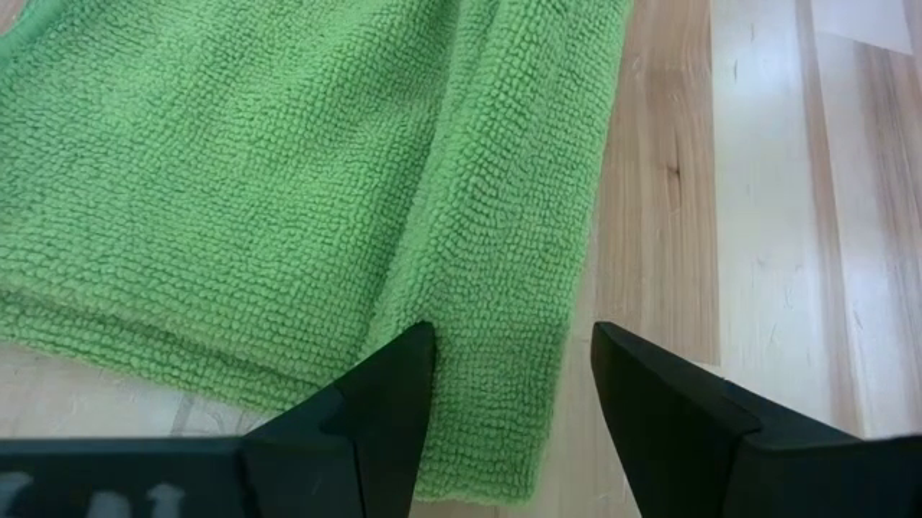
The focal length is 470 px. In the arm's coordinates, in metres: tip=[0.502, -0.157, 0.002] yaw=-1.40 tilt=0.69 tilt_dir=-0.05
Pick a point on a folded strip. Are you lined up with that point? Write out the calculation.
Folded strip: pixel (490, 259)
Spot straight below the gripper: (506, 346)
Error right in the image: about -0.004 m
Error up in the image: about 0.020 m
Image right, in the arm's axes = (cos(yaw), sin(yaw)) = (cos(-1.40), sin(-1.40)) = (0.170, -0.985)
Image up, in the arm's axes = (-sin(yaw), cos(yaw)) = (0.985, 0.170)
Move = error right * image right + error up * image up = -0.004 * (0.170, -0.985) + 0.020 * (0.985, 0.170) = (0.019, 0.007) m
Goal = tip + move = (0.502, -0.157) + (0.019, 0.007) = (0.521, -0.150) m
Distance to move = sqrt(0.019^2 + 0.007^2) = 0.02025 m
Lined up (within 0.02 m)? 0.02025 >= 0.02, so no
